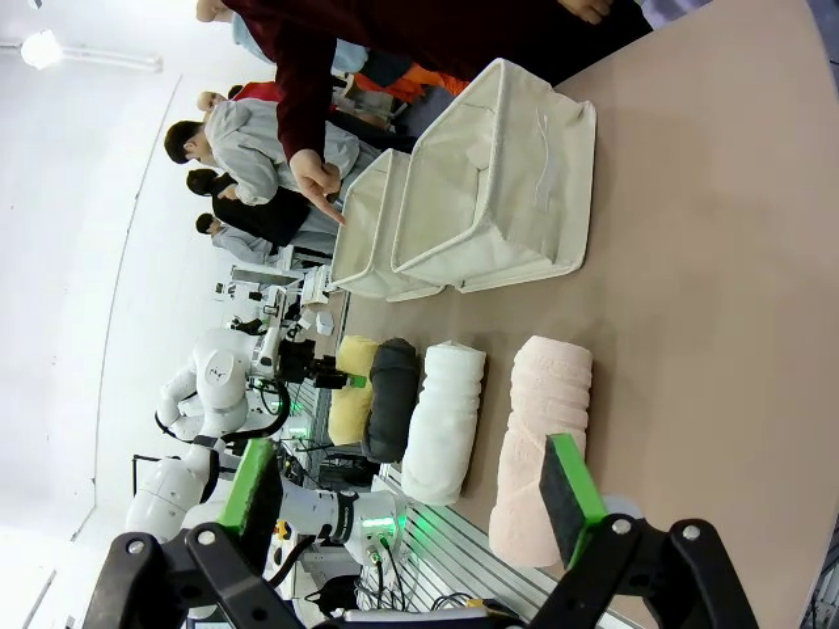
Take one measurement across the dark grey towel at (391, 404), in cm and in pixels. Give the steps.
Actual span ≈ 20.9 cm
Edge pixels: (385, 461), (399, 338)
Span in the image = sqrt((399 - 385)^2 + (461 - 338)^2) = 124 px
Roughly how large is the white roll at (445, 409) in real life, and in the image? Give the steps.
Actual span ≈ 21.2 cm
Edge pixels: (427, 504), (459, 344)
Span in the image = sqrt((459 - 427)^2 + (504 - 344)^2) = 163 px
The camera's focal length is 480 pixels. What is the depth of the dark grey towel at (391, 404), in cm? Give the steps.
Distance = focal length * actual span / span in the image = 480 * 20.9 / 124 = 80.9 cm
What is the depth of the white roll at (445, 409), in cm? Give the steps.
Distance = focal length * actual span / span in the image = 480 * 21.2 / 163 = 62.4 cm
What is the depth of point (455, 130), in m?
0.660
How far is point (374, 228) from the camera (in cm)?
100.4
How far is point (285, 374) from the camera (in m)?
0.896
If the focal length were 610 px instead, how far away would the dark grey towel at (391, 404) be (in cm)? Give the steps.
Distance = focal length * actual span / span in the image = 610 * 20.9 / 124 = 102.8 cm
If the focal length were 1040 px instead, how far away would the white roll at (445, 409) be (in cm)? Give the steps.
Distance = focal length * actual span / span in the image = 1040 * 21.2 / 163 = 135.3 cm
